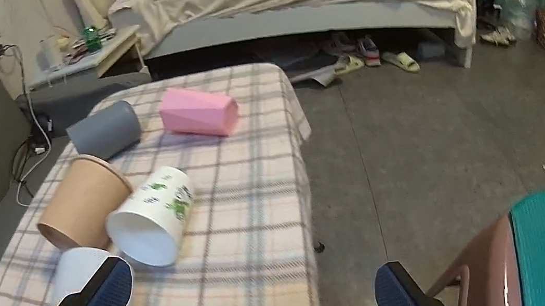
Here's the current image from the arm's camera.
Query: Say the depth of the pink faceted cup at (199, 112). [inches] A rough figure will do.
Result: 16 inches
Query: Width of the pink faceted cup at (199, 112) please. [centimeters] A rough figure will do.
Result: 6 centimeters
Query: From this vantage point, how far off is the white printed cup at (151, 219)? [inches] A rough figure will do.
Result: 10 inches
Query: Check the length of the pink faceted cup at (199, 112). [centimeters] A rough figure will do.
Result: 11 centimeters
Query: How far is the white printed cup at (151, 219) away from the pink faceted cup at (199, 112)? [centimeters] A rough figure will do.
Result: 20 centimeters
